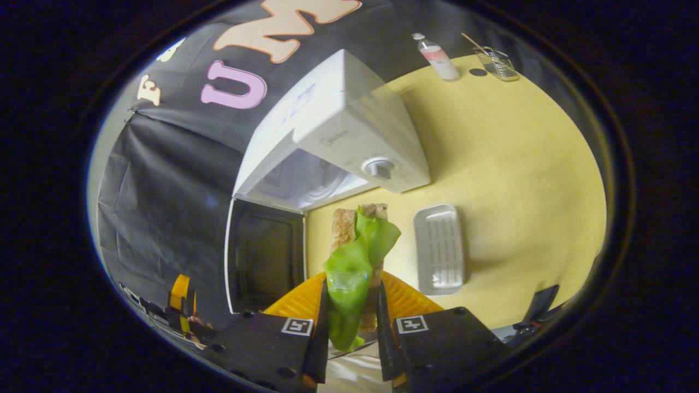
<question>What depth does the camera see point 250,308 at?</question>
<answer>It's roughly 13.0 inches from the lens.</answer>
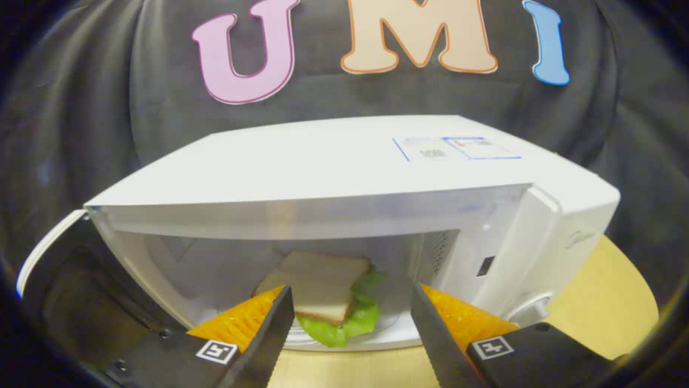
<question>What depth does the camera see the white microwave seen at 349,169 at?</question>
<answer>It's roughly 5.4 inches from the lens.</answer>
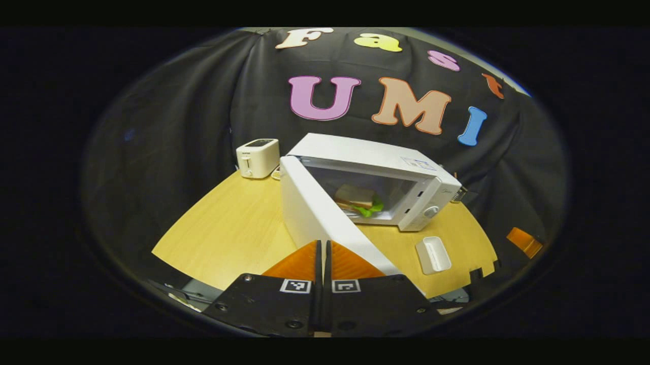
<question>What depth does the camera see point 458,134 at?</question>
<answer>It's roughly 21.7 inches from the lens.</answer>
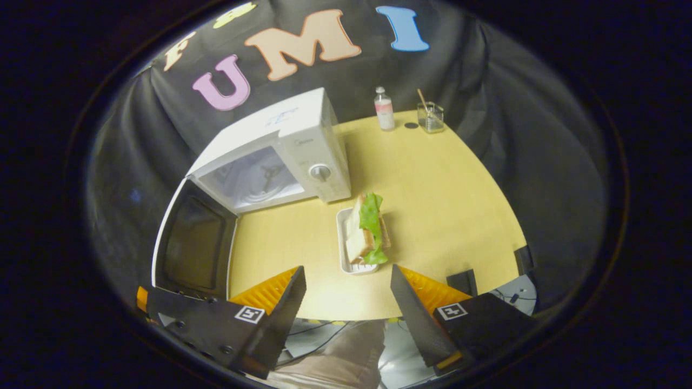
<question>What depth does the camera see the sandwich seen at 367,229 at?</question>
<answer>It's roughly 10.6 inches from the lens.</answer>
